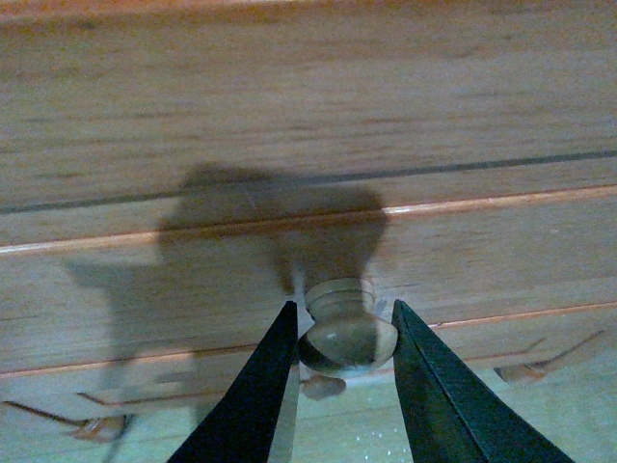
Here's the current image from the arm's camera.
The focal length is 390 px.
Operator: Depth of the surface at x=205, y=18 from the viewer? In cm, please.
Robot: Estimated at 5.0 cm.
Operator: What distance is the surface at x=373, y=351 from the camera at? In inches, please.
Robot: 3.4 in, roughly.
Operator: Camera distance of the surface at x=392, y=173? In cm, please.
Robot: 6.8 cm, roughly.
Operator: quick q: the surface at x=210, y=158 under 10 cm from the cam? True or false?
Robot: True
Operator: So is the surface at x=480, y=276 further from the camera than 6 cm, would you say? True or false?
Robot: True
